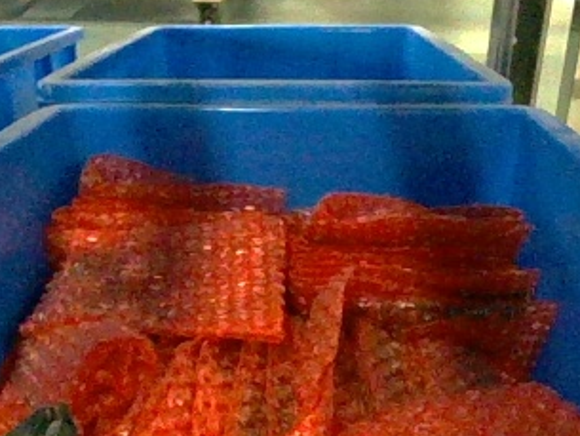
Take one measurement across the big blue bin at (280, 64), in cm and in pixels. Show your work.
Physical span: about 34.5 cm
Endpoints: (78, 64), (478, 64)
Apparent span = 478 - 78 = 400 px
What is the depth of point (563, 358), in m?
0.411
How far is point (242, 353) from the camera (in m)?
0.386
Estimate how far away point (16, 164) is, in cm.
44.0
